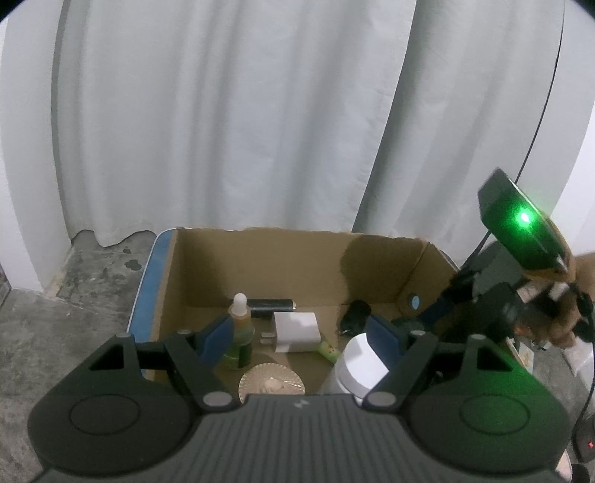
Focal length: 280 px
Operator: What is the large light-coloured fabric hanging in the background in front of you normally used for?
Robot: It is normally used to block light or give privacy.
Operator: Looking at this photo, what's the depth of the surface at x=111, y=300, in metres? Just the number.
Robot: 0.868
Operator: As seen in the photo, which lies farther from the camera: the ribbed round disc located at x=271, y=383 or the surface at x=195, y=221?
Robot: surface at x=195, y=221
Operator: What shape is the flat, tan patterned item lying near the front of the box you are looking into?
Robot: Round, like a disc
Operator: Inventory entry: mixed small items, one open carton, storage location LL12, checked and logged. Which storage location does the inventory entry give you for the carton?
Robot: The storage location given is LL12.
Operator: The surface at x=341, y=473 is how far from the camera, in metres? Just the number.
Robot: 0.037
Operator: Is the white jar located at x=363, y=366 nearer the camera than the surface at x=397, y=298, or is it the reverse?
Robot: white jar located at x=363, y=366
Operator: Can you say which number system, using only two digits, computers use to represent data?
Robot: Binary
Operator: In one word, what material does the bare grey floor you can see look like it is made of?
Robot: Concrete
